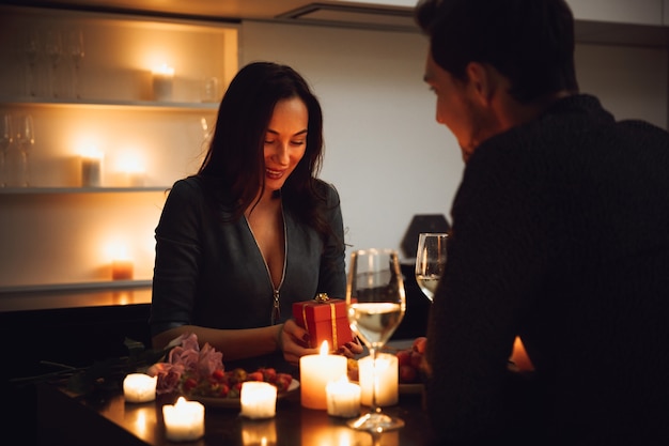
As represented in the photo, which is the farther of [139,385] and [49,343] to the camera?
[49,343]

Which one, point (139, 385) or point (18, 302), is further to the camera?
point (18, 302)

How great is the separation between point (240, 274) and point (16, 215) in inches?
74.4

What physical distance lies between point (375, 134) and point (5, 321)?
5.94 ft

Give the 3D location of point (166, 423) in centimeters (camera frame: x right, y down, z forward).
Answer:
(-22, 27, 129)

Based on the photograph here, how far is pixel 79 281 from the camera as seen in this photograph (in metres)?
3.87

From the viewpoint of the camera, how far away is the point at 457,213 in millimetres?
1002

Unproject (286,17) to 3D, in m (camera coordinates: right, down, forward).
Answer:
(-0.19, -0.84, 3.95)

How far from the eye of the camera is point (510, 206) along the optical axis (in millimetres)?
970

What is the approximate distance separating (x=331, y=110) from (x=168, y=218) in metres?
2.09

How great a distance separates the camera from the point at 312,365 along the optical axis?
4.78 ft

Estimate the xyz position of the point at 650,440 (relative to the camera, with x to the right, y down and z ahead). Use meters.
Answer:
(0.33, 0.23, 1.01)

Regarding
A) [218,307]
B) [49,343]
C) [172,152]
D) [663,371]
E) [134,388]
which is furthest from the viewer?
[172,152]

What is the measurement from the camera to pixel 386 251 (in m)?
1.27

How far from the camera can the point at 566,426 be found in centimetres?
101

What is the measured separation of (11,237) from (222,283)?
187cm

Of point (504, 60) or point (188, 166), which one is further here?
point (188, 166)

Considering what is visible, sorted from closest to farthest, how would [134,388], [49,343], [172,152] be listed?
[134,388] → [49,343] → [172,152]

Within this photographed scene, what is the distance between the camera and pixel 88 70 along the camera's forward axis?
3.83 meters

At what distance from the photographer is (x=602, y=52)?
4852 millimetres

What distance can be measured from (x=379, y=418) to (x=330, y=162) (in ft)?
9.51

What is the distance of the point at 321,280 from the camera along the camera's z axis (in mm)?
2406

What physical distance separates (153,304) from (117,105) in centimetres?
183
